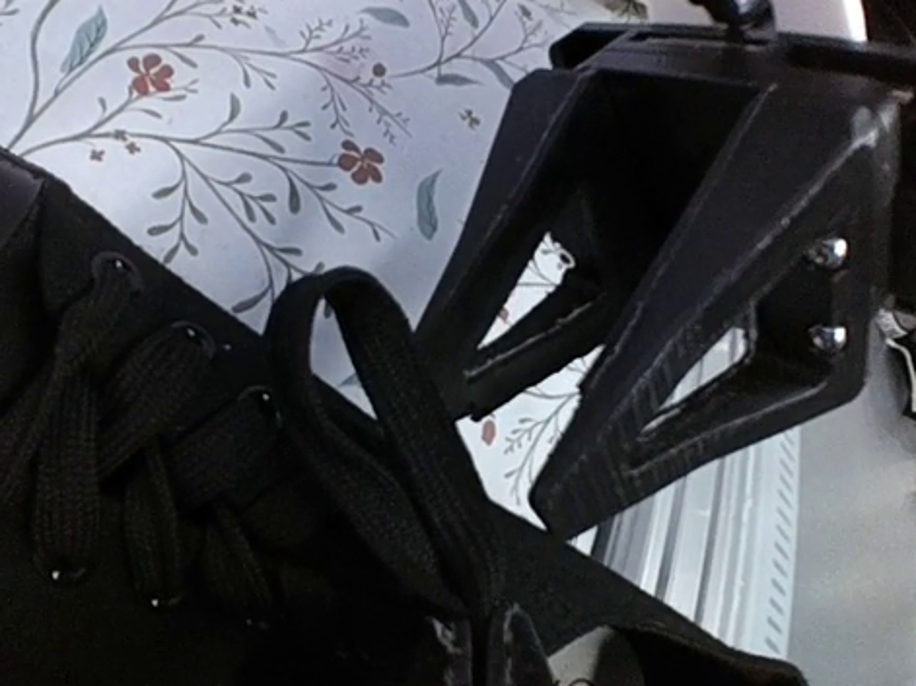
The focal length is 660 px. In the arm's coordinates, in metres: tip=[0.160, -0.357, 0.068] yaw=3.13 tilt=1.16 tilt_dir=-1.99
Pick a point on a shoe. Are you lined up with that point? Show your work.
Shoe: pixel (139, 535)
Spot straight below the gripper: (289, 639)
Gap right in the image ≈ -0.048 m
Gap up in the image ≈ 0.010 m
Image right, in the arm's axes = (cos(yaw), sin(yaw)) = (cos(3.13), sin(3.13)) = (-1.000, 0.012)
Image up, in the arm's axes = (-sin(yaw), cos(yaw)) = (-0.012, -1.000)
Move = gap right · image right + gap up · image up = -0.048 · (-1.000, 0.012) + 0.010 · (-0.012, -1.000) = (0.048, -0.011) m
Goal = tip + move = (0.160, -0.357) + (0.048, -0.011) = (0.208, -0.368) m
Length of the move = √(0.048² + (-0.011)²) = 0.049 m
Lined up (within 0.02 m)? 0.049 ≥ 0.02, so no
